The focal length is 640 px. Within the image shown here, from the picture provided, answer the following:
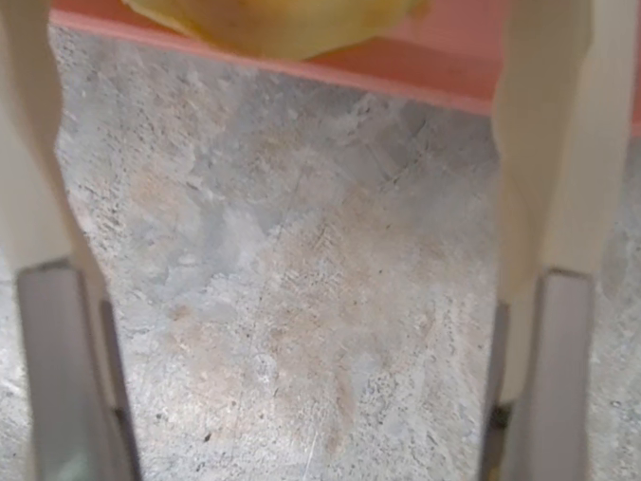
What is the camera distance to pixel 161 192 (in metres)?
0.16

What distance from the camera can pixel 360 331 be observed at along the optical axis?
17.0cm

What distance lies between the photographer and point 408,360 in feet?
0.56

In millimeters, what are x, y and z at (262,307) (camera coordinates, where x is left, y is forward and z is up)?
(15, 167, -18)

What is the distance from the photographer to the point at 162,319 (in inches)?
6.57

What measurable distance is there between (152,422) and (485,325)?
9.5 centimetres

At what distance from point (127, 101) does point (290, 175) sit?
0.04 metres

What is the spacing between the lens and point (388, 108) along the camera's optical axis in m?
0.16

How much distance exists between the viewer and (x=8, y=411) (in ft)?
0.56

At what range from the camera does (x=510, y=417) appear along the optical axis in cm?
6.6

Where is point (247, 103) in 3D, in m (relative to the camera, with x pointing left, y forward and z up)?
(0.017, 0.155, 0.029)

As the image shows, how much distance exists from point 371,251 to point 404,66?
1.71 inches

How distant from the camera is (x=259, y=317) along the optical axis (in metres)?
0.17

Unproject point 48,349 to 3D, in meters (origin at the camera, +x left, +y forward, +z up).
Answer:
(0.028, 0.065, -0.011)

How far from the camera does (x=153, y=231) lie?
0.530 feet

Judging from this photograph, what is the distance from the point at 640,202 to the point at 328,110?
0.08 meters
